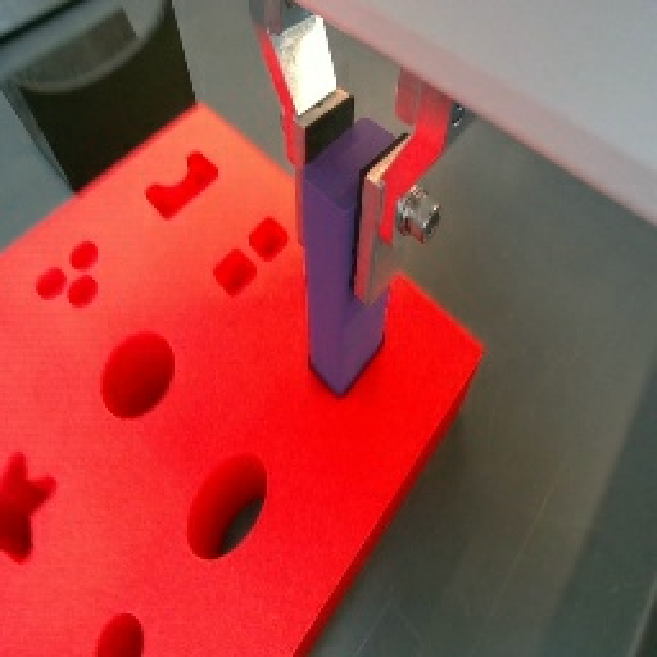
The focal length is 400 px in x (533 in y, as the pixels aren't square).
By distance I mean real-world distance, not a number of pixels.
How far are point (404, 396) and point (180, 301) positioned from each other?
0.119 metres

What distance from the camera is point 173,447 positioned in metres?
0.176

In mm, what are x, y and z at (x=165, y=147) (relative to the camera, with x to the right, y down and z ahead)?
(-102, -91, 263)

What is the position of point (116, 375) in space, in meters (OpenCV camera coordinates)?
(-0.103, 0.017, 0.202)

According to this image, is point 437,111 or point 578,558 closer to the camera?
point 437,111

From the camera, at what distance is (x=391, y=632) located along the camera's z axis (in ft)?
0.613

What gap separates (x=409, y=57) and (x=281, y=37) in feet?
0.177

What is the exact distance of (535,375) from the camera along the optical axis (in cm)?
24.0

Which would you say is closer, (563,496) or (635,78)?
(635,78)

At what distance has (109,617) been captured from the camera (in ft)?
0.489

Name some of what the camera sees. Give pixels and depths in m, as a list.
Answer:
- red block (183, 491): 0.168 m

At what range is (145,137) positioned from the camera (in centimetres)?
33.9

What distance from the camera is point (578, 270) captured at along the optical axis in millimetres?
271

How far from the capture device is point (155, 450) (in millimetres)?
176

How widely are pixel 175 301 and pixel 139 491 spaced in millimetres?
75

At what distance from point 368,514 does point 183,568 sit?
7.4cm

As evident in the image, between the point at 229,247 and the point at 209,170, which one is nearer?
the point at 229,247

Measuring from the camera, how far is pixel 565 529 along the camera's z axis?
0.203 metres
